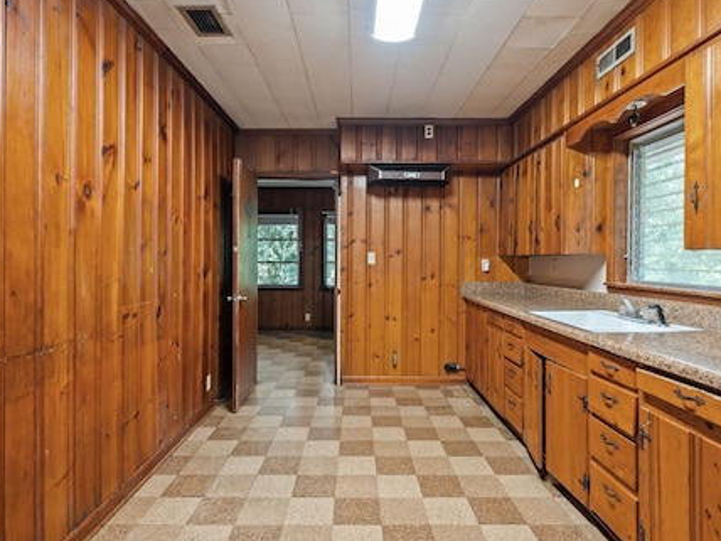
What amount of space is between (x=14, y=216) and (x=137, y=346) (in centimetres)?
103

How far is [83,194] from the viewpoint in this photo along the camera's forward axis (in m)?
1.80

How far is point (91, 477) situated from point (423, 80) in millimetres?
3116

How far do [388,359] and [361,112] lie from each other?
2429mm

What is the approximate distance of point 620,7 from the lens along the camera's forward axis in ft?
6.91

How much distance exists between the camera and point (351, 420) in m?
3.31

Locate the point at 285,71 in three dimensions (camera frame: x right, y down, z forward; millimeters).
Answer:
(-536, -1421, 2871)

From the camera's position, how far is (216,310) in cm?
360

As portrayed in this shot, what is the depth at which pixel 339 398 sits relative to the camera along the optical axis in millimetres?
3823

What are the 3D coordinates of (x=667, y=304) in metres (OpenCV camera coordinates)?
(1.66, 0.18, 2.24)

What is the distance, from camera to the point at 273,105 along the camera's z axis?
11.6 ft

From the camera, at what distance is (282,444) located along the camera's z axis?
9.45ft

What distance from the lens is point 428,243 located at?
13.8 feet

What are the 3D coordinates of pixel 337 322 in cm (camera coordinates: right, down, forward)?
(-24, 52, 422)

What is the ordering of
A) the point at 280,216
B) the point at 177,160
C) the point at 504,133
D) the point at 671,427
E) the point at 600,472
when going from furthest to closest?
the point at 280,216 → the point at 504,133 → the point at 177,160 → the point at 600,472 → the point at 671,427

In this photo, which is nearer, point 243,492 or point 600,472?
point 600,472

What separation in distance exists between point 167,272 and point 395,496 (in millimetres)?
1911

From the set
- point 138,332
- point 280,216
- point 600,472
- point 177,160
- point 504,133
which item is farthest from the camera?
point 280,216

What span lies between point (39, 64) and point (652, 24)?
2727 millimetres

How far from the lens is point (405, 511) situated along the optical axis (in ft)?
6.98

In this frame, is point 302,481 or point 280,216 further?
point 280,216

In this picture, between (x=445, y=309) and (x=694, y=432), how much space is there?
288cm

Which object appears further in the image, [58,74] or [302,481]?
[302,481]
